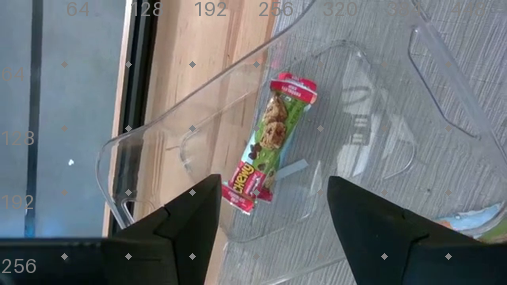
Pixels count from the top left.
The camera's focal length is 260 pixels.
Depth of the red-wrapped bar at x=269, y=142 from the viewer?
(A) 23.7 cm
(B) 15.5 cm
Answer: A
